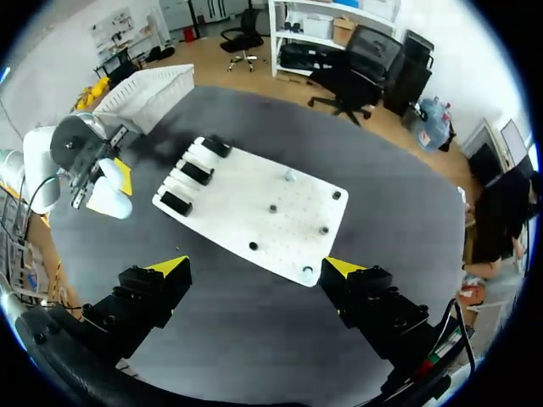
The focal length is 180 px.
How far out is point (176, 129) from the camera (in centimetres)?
36.1

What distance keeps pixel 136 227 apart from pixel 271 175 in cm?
26.0

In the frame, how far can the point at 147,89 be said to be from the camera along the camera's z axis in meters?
0.49

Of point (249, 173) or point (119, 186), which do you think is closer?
point (119, 186)

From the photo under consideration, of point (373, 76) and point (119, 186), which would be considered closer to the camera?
point (119, 186)

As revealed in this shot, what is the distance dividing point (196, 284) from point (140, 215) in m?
0.17

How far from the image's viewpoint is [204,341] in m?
0.19

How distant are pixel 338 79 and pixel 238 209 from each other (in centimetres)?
133.1

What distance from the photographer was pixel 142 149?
0.35 m

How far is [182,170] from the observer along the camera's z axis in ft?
0.90

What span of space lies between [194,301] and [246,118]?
35.6 cm

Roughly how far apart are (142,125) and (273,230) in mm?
385

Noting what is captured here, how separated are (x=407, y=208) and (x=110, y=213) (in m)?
0.43

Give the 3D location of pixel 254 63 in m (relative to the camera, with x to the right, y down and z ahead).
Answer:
(-0.086, -1.786, 1.895)

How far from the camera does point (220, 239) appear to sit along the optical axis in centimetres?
24.7

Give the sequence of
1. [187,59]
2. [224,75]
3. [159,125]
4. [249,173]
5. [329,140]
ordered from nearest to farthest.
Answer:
[249,173] → [329,140] → [159,125] → [224,75] → [187,59]

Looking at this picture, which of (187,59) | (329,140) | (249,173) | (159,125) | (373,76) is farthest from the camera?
(187,59)

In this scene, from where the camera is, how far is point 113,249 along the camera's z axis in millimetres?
248

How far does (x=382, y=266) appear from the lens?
0.22 m

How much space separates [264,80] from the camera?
1.67 m

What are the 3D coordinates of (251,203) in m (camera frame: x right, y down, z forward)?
(-0.015, 0.009, 0.266)

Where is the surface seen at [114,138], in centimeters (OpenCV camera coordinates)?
(-19.6, -7.9, 17.1)

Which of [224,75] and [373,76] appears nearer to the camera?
[373,76]
